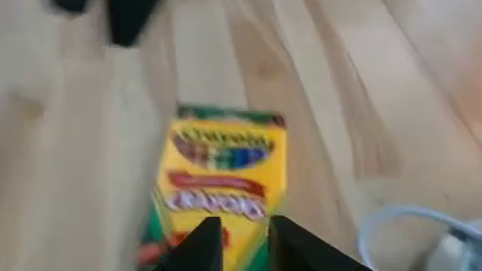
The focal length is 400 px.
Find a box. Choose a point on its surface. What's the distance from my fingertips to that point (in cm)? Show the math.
Where the fingertips would meet: at (253, 236), depth ≈ 10.9 cm
Box: at (217, 192), depth ≈ 20.8 cm
Ahead = object depth − fingertip depth = 20.8 − 10.9 = 9.9 cm
Right of the fingertips ≈ -0.9 cm
Down from the fingertips ≈ -0.7 cm
Straight-line distance = √(ahead² + right² + down²) = √(9.9² + (-0.9)² + (-0.7)²) = 10.0 cm
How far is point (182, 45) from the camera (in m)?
0.302
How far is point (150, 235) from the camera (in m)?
0.194
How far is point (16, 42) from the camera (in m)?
0.302
